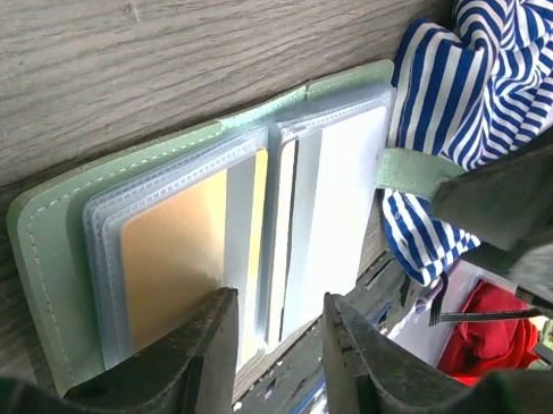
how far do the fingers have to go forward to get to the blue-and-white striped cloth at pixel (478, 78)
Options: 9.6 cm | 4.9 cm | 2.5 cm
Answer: 9.6 cm
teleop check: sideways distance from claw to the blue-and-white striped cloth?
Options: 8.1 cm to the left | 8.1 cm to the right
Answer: 8.1 cm to the right
